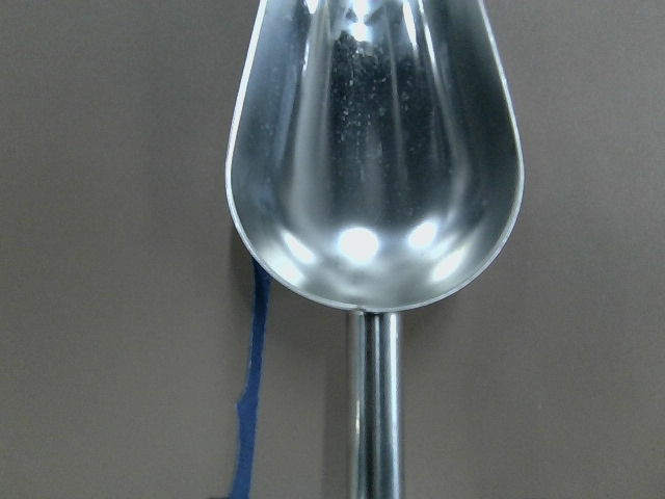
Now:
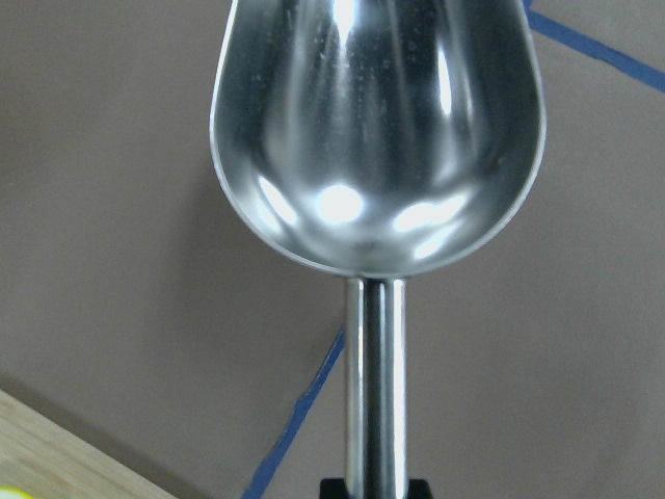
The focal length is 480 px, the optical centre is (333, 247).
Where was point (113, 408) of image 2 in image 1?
out of view
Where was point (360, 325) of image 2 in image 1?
moved
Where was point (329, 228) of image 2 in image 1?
moved
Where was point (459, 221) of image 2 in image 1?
moved
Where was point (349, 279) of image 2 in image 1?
moved
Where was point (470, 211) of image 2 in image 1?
moved
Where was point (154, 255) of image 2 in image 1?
out of view
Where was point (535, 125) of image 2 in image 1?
moved
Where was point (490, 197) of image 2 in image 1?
moved
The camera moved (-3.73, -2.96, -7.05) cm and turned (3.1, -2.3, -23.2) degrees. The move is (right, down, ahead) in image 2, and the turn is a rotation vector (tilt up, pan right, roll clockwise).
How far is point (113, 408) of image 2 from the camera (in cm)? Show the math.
Same point in image 1: out of view, so can't triangulate
Depth ≈ 28.4 cm
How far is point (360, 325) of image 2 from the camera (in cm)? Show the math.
Same point in image 1: it moved, so can't triangulate
Depth ≈ 11.8 cm
